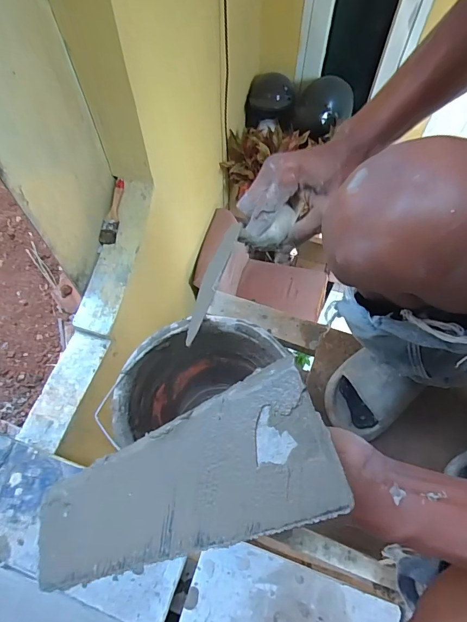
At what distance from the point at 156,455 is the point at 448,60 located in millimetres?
465

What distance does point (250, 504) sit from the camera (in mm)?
273

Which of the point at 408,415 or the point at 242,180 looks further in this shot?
the point at 242,180

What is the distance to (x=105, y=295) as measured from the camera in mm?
1107

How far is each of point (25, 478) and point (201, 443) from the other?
73.4 cm

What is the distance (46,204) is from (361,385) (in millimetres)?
803

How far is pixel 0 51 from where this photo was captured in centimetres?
71.8

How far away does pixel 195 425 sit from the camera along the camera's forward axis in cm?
31.9

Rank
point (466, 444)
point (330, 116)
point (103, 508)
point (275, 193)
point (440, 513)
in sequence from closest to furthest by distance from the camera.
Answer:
point (440, 513)
point (103, 508)
point (275, 193)
point (466, 444)
point (330, 116)

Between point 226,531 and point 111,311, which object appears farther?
point 111,311

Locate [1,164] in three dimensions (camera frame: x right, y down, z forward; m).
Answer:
(-0.467, -0.296, 0.753)

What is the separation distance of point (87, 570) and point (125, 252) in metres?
0.935

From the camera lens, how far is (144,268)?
1849 mm

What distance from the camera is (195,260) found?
78.47 inches

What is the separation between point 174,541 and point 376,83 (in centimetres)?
200.3

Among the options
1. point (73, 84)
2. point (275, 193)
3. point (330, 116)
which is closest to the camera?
point (275, 193)

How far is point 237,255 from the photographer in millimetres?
2064

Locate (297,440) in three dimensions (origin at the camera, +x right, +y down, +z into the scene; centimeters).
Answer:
(4.7, 9.5, 27.2)

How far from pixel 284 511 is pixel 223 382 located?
0.424m

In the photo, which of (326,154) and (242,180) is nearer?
(326,154)

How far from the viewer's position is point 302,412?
0.278m

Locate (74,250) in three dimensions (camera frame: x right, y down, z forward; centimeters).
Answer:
(-44.5, -17.0, 104.7)

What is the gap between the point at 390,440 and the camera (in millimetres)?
624
